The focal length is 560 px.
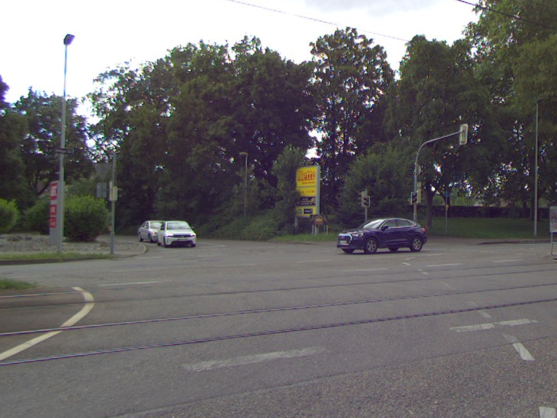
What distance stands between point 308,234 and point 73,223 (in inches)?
531

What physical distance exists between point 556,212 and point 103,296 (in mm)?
40233

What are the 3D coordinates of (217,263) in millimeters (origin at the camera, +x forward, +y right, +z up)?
(14649, -1526, -1342)

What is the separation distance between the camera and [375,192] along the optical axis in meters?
37.6

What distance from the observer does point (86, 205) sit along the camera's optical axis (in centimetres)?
3306

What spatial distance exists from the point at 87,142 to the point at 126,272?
204 feet

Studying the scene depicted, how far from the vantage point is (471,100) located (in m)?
39.2

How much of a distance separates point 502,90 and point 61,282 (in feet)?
169

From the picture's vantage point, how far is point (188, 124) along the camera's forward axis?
47.8 metres

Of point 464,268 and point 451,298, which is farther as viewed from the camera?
point 464,268

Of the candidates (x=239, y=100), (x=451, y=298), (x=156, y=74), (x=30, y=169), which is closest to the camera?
(x=451, y=298)

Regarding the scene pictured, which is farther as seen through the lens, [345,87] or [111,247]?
[345,87]

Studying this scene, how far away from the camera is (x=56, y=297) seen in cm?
848

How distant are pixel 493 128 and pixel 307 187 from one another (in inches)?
581

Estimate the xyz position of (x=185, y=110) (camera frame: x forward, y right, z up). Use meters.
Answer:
(52.48, -8.39, 8.69)

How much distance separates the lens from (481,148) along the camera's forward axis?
39.6m

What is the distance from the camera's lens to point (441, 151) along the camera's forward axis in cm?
4144

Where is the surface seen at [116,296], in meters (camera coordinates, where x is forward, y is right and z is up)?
(8.61, -2.37, -1.23)

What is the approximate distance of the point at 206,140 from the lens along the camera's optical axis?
46086 millimetres

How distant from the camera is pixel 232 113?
160ft

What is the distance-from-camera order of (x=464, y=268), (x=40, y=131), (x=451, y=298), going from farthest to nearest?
1. (x=40, y=131)
2. (x=464, y=268)
3. (x=451, y=298)

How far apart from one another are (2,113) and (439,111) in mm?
33317

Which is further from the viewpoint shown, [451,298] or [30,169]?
[30,169]
